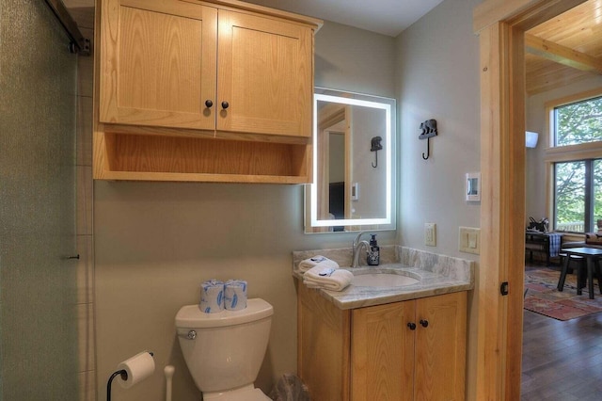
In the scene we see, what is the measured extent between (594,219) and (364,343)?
5894mm

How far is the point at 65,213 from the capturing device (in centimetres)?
121

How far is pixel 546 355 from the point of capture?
237 centimetres

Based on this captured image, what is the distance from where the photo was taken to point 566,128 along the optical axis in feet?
17.4

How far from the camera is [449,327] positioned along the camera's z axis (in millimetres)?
1408

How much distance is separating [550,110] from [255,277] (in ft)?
20.9

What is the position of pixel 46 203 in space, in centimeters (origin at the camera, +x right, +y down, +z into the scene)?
(-88, 1, 105)

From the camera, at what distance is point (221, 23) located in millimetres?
1269

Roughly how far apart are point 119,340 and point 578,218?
22.0 ft

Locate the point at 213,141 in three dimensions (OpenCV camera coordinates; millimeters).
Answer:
(-428, -289, 1497)

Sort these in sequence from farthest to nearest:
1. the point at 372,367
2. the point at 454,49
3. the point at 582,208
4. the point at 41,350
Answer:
the point at 582,208, the point at 454,49, the point at 372,367, the point at 41,350

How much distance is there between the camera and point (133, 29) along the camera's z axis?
45.6 inches

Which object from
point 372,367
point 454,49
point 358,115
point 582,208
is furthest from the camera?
point 582,208

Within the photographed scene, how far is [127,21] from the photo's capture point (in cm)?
115

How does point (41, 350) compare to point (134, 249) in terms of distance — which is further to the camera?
point (134, 249)

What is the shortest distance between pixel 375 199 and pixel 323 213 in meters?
0.38

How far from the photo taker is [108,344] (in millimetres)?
1382

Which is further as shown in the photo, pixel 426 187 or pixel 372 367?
pixel 426 187

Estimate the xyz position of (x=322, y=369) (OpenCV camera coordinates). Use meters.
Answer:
(0.10, 0.78, 1.40)

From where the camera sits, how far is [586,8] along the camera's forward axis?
7.50ft

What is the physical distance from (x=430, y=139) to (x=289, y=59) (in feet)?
2.88

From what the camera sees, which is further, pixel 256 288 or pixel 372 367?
pixel 256 288

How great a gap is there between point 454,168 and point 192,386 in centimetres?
170
